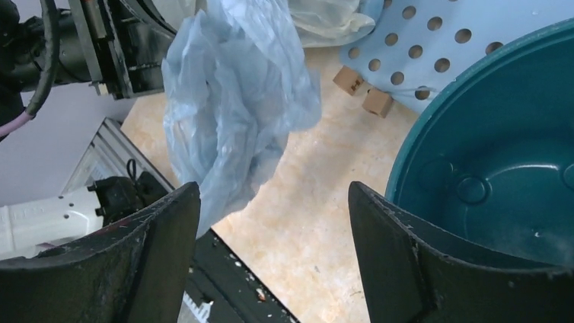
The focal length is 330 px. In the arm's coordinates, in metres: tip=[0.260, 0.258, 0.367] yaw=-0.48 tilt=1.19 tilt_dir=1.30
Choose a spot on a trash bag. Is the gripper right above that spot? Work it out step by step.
Trash bag: at (243, 87)
Where the gripper would land: (393, 218)
Error right in the image ≈ -0.065 m
Error up in the image ≈ 0.090 m
Image right, in the arm's axes = (cos(yaw), sin(yaw)) = (cos(-0.48), sin(-0.48)) = (0.887, -0.462)
Image up, in the arm's axes = (-sin(yaw), cos(yaw)) = (0.462, 0.887)
Move = error right * image right + error up * image up = -0.065 * (0.887, -0.462) + 0.090 * (0.462, 0.887) = (-0.016, 0.110) m
Goal = tip + move = (0.260, 0.258) + (-0.016, 0.110) = (0.244, 0.368) m
Length of the move = sqrt((-0.016)^2 + 0.110^2) = 0.111 m
Lined up (within 0.02 m)? 0.111 >= 0.02, so no
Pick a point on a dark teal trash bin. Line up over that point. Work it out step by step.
Dark teal trash bin: at (499, 174)
Where the gripper would land: (393, 218)
Error right in the image ≈ 0.130 m
Error up in the image ≈ 0.049 m
Image right, in the arm's axes = (cos(yaw), sin(yaw)) = (cos(-0.48), sin(-0.48)) = (0.887, -0.462)
Image up, in the arm's axes = (-sin(yaw), cos(yaw)) = (0.462, 0.887)
Move = error right * image right + error up * image up = 0.130 * (0.887, -0.462) + 0.049 * (0.462, 0.887) = (0.138, -0.017) m
Goal = tip + move = (0.260, 0.258) + (0.138, -0.017) = (0.398, 0.241) m
Length of the move = sqrt(0.138^2 + (-0.017)^2) = 0.139 m
Lined up to begin with (within 0.02 m)? 0.139 >= 0.02, so no
